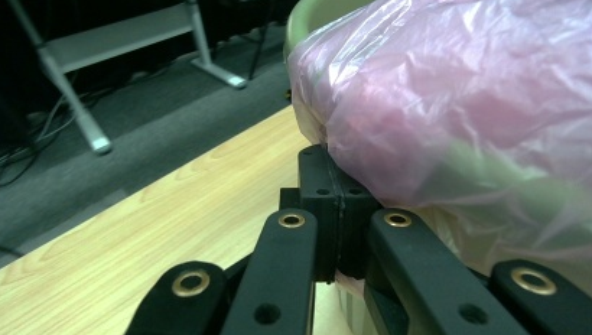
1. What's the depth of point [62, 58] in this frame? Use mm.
1460 millimetres
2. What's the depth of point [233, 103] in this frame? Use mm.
1695 millimetres
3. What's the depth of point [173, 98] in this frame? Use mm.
1751 millimetres
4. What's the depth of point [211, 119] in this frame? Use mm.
1598 millimetres
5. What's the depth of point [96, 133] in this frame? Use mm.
1487 millimetres
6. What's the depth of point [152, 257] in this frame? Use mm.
275 millimetres
